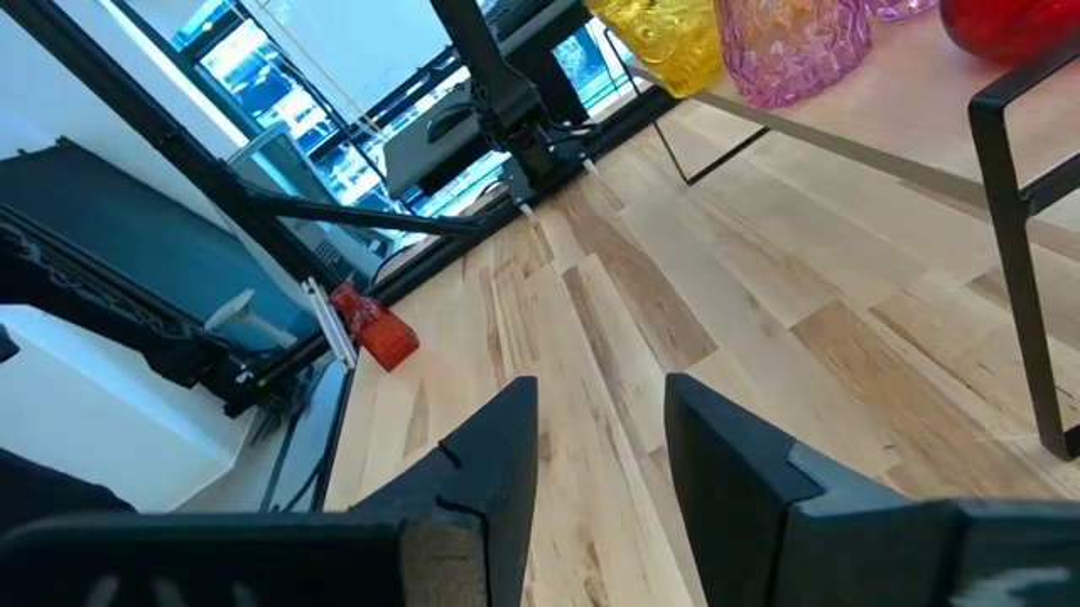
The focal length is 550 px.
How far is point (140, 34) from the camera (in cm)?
311.8
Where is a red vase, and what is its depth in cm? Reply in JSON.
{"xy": [1003, 31], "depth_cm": 19.6}
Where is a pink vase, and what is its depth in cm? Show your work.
Position in the image: (797, 41)
Edge pixels: (724, 53), (864, 53)
Span in the image = 864 - 724 = 140 px
True span ≈ 6.7 cm
Depth = focal length · true span / span in the image = 550 · 6.7 / 140 = 26.3 cm
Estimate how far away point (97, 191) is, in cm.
289.9
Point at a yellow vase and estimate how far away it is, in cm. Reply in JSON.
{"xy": [669, 27], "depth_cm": 34.3}
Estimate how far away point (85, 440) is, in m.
2.73
